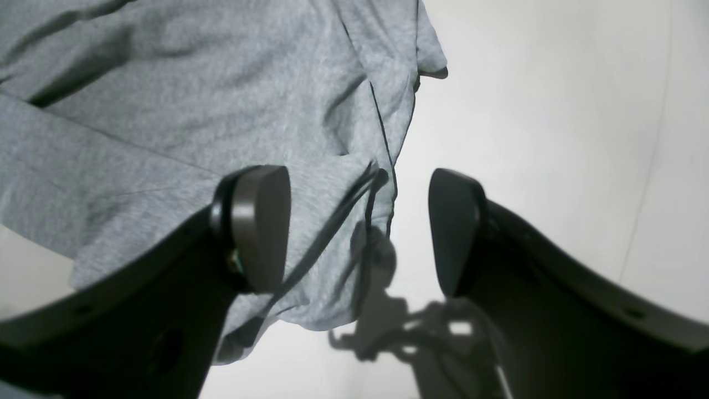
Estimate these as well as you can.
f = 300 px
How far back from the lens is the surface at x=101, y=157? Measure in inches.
About 10.8in from the camera.
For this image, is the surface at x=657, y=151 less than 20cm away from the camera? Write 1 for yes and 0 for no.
0
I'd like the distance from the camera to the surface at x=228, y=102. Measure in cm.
I'd say 27.6cm.
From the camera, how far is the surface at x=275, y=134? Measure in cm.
Looks like 27.3cm.
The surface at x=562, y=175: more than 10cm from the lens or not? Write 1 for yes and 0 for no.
1
